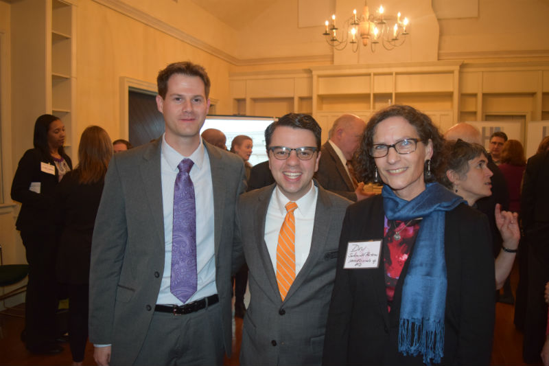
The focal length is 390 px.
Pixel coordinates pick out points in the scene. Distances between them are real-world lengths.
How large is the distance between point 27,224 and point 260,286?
2604mm

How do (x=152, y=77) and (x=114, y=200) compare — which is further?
(x=152, y=77)

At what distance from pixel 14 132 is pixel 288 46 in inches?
240

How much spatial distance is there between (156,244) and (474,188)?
173 centimetres

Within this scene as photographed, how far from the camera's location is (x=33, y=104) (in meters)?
4.23

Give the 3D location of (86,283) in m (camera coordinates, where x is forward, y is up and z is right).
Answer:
(2.79, -0.72, -1.35)

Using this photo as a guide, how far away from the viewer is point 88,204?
275 centimetres

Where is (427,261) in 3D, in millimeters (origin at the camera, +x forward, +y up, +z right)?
(1317, -268, 520)

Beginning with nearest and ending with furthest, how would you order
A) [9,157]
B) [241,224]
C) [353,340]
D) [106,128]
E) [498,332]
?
[353,340]
[241,224]
[498,332]
[9,157]
[106,128]

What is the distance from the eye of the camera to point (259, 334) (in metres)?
1.52

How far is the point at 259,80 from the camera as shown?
28.8 ft

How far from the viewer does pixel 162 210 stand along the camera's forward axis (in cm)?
164

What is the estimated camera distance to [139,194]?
1.64m

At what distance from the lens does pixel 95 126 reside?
111 inches

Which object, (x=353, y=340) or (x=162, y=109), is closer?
(x=353, y=340)

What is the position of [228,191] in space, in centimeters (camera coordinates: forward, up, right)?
(177, -4, -21)

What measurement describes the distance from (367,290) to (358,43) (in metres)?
7.56

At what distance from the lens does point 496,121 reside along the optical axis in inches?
277

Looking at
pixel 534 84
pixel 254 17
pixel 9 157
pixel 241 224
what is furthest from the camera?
pixel 254 17

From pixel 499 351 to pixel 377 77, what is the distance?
19.4 feet

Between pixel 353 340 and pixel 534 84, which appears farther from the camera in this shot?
pixel 534 84

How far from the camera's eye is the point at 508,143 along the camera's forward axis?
4.89m

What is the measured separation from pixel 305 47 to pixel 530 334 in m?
7.28
